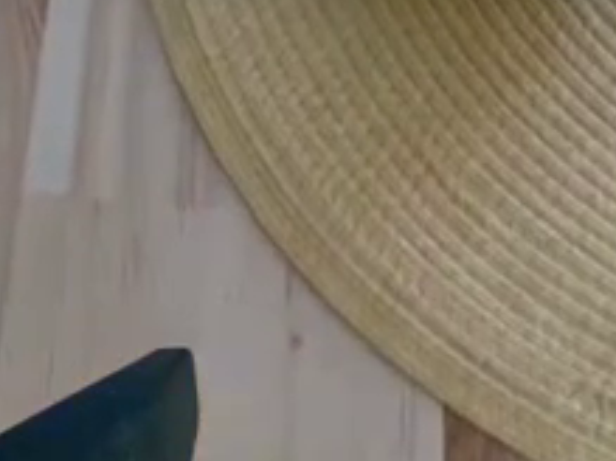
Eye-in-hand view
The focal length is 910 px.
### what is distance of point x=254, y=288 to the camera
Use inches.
It's 7.6 inches away.

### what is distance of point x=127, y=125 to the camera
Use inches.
It's 8.0 inches away.

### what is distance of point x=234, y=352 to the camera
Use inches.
It's 7.4 inches away.

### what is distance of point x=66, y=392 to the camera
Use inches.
It's 7.3 inches away.

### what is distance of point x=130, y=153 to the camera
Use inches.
It's 7.9 inches away.

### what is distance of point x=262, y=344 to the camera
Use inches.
It's 7.5 inches away.

